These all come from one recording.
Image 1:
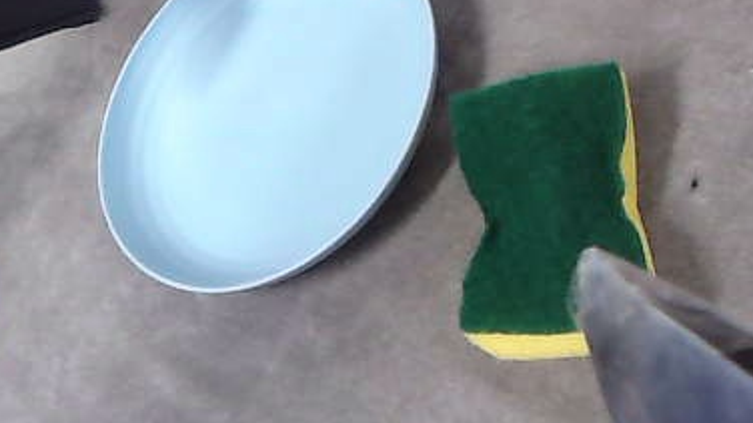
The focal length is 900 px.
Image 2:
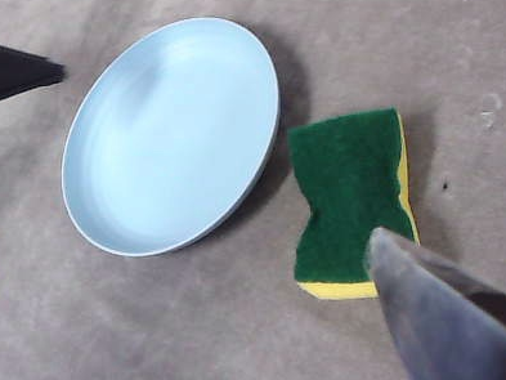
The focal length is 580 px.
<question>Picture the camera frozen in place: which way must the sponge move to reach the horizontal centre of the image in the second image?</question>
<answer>left</answer>
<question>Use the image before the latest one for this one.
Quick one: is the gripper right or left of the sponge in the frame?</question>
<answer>left</answer>
